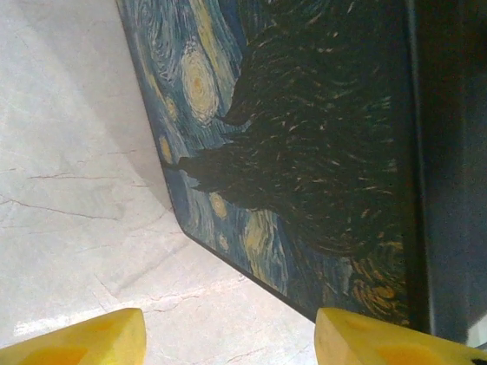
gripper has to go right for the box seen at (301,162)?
Yes.

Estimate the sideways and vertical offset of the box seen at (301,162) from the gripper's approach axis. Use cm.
2 centimetres right / 4 centimetres up.

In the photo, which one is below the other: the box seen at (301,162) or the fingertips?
The fingertips.

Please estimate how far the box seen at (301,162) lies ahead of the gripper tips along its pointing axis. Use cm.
2 centimetres.

